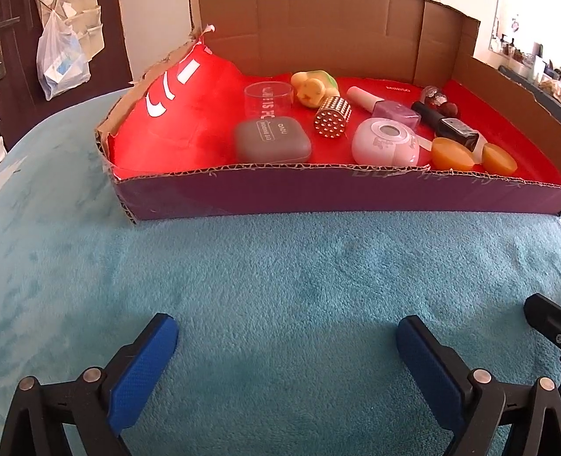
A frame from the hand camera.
Operator: What's the camera depth reading for the point at 365,101?
Robot: 8.8 inches.
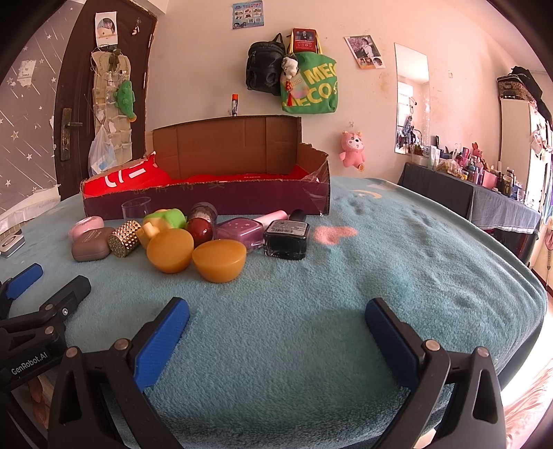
Operator: What's the camera depth reading for the point at 269,384?
Robot: 2.8 inches.
